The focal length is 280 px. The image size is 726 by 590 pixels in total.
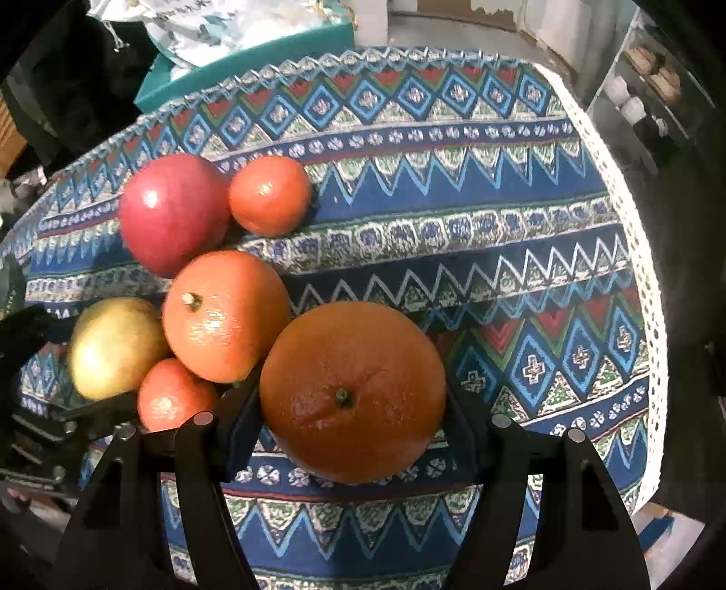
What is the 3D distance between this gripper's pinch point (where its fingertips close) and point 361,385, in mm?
50

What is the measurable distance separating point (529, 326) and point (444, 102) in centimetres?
17.2

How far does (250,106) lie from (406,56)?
13.9 cm

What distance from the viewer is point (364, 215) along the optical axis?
16.2 centimetres

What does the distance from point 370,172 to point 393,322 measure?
0.12 m

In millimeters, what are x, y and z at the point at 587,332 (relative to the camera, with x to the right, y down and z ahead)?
(137, 23, 118)

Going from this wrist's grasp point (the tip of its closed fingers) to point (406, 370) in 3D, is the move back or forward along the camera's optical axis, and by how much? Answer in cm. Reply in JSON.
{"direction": "back", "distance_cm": 4.5}

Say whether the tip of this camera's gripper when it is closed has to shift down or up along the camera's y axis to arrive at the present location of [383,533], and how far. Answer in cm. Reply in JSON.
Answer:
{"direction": "down", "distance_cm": 8.6}

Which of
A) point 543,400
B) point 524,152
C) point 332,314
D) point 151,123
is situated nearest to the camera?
point 332,314

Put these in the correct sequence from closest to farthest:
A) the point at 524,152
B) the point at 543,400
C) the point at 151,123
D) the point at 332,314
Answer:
the point at 332,314 → the point at 543,400 → the point at 524,152 → the point at 151,123

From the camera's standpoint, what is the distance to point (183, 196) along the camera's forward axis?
113 millimetres

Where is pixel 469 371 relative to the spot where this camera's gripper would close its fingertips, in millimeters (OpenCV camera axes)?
(60, 4, 2)

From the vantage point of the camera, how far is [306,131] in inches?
7.08

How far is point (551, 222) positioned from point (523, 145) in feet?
0.21

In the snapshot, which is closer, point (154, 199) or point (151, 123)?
point (154, 199)

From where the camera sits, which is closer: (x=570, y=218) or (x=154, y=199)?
(x=154, y=199)

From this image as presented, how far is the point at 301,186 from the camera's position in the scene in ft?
0.44

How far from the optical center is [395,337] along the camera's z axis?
8.9cm

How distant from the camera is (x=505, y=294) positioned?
136mm

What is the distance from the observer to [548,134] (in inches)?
5.78

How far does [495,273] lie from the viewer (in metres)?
0.14

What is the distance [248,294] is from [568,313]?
168 mm

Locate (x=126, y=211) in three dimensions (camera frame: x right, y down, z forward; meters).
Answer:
(-0.121, -0.044, 0.110)

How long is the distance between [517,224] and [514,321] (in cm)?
5.8

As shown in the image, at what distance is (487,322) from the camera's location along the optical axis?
5.35 inches

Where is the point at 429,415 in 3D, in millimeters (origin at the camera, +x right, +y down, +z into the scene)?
(26, 40, 83)
